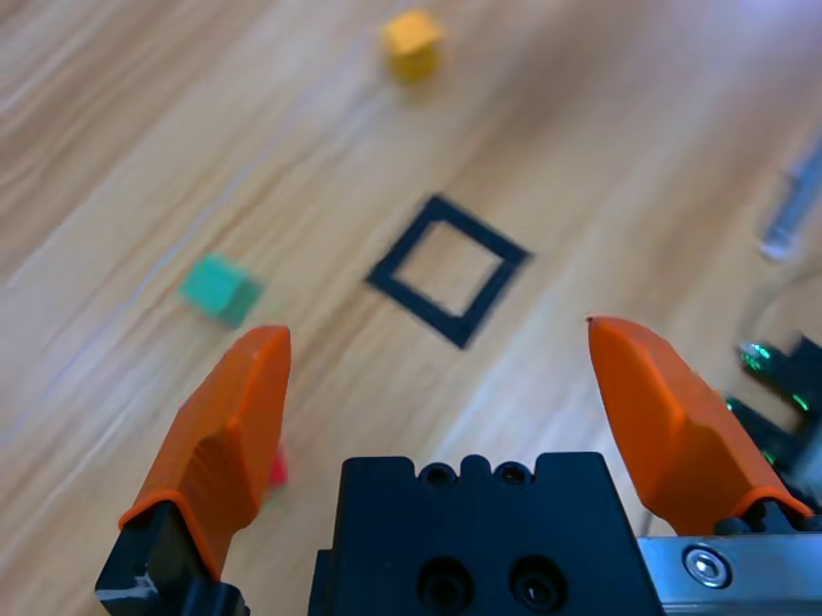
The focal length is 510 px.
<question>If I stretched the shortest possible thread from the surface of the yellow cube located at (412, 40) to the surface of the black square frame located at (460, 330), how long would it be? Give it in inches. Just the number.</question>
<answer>4.5</answer>
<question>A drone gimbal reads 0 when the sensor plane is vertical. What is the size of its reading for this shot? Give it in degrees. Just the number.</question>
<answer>73</answer>
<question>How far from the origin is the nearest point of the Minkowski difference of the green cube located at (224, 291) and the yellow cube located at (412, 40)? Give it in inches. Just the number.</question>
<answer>8.9</answer>
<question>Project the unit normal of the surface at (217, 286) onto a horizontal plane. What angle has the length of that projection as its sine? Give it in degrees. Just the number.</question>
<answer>1</answer>
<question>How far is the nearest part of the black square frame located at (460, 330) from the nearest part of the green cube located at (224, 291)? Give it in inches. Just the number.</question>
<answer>3.3</answer>
